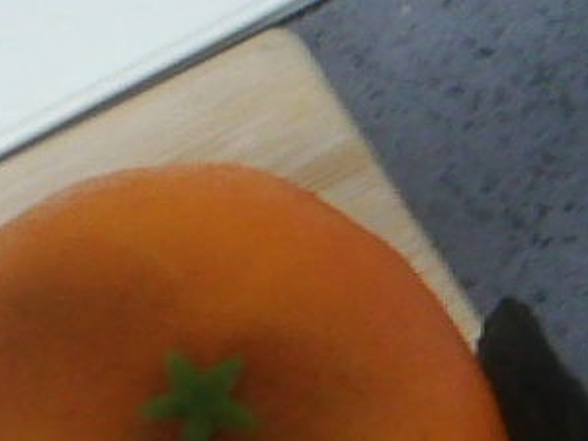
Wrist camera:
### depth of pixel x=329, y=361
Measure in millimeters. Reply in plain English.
Depth: 88 millimeters.

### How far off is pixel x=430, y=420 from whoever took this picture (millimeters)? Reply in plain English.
Maybe 90 millimeters.

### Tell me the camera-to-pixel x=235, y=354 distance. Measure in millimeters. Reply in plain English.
Around 86 millimeters.

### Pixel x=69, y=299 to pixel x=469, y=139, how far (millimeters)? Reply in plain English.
It's about 124 millimeters.

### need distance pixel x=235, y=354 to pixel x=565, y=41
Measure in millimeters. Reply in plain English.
About 145 millimeters.

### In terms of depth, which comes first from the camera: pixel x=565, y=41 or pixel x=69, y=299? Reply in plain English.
Pixel x=69, y=299.

